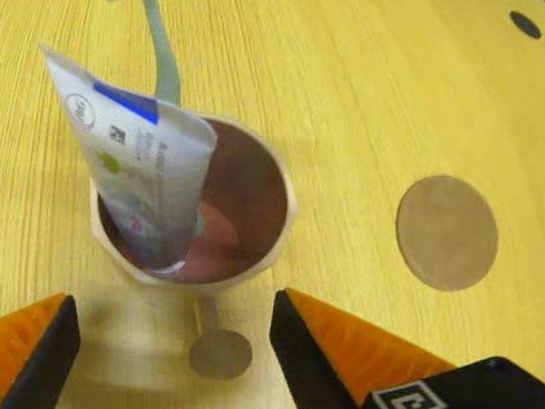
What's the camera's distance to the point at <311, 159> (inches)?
11.9 inches
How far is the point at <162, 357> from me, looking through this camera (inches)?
8.9 inches
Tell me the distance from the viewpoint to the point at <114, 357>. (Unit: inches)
8.5 inches
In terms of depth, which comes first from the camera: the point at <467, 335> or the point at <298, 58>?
the point at <467, 335>
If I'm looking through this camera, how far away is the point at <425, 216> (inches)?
12.1 inches
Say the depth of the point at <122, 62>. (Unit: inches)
11.7 inches
